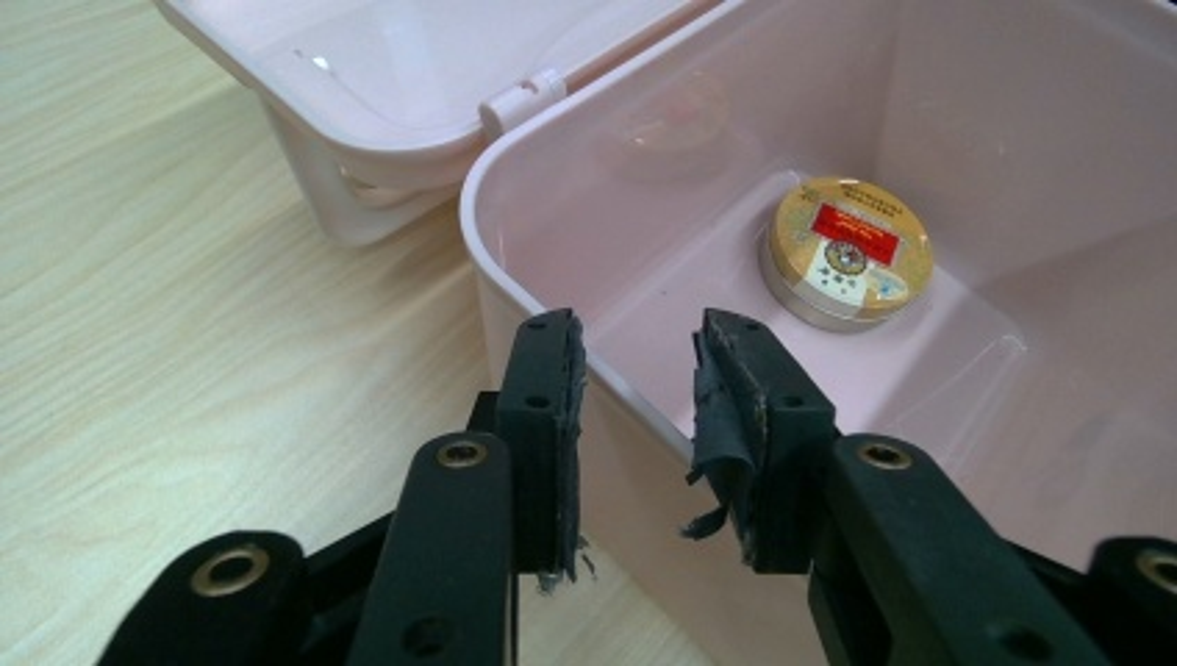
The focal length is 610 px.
**Question:** What gripper opening do I need for the small round gold tin located at 845,248?
A: 6.8 centimeters
B: 11.4 centimeters
**Answer:** A

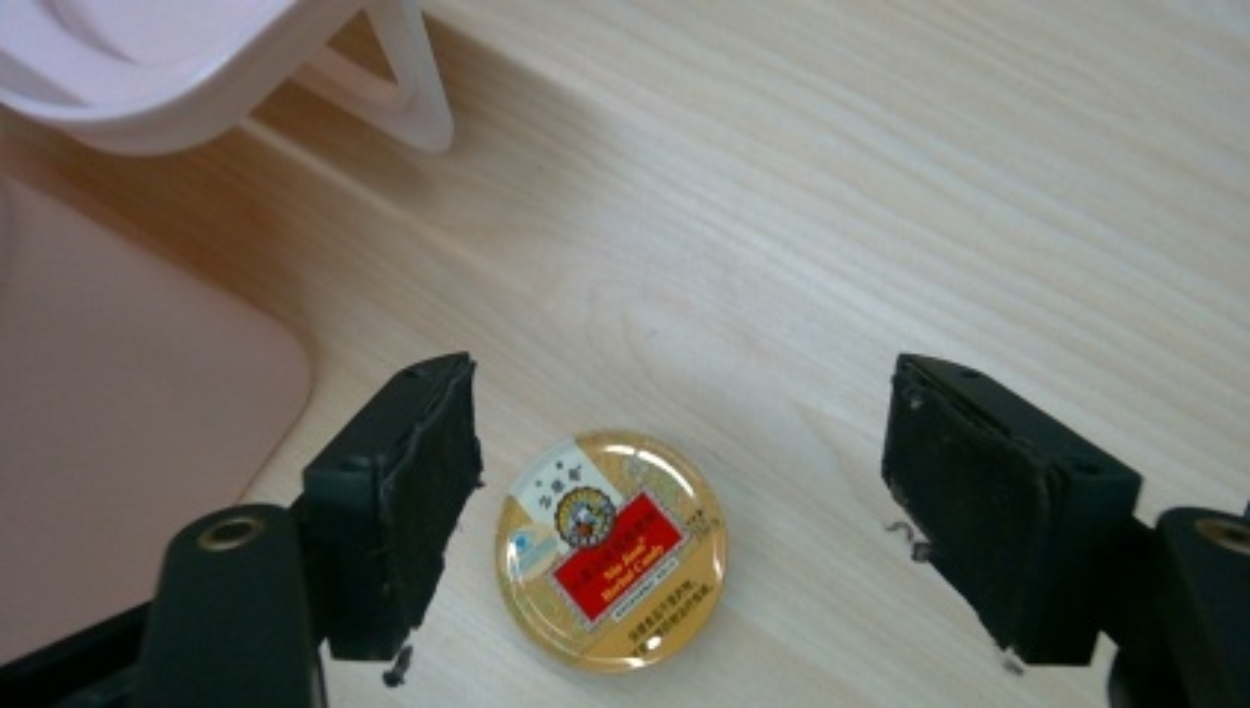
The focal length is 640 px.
**Question:** What gripper opening do I need for the round candy tin located at 608,544?
A: 1.5 centimeters
B: 3.2 centimeters
C: 6.6 centimeters
**Answer:** C

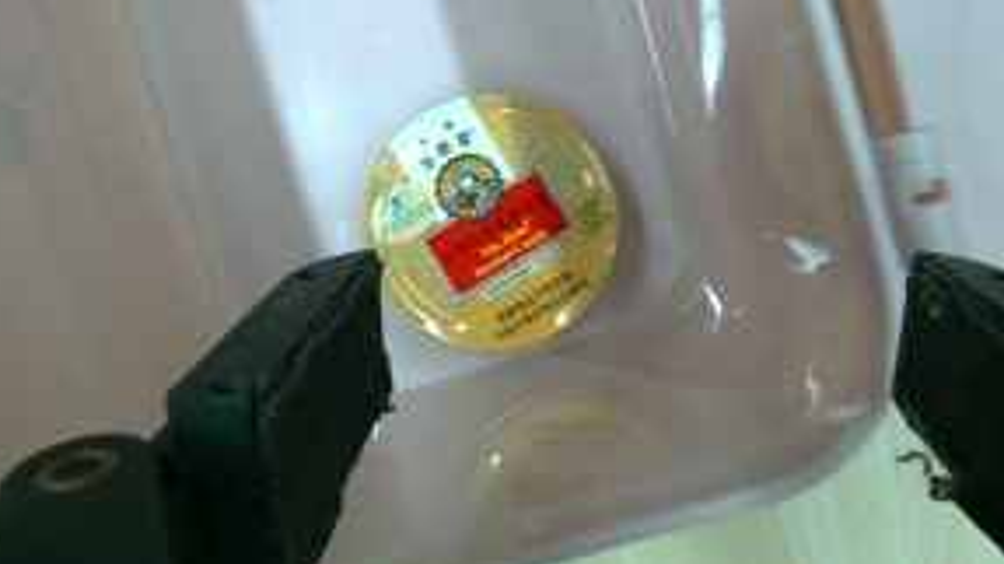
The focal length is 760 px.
**Question:** What gripper opening do I need for the round gold candy tin located at 495,218?
A: 6.7 centimeters
B: 3.7 centimeters
**Answer:** A

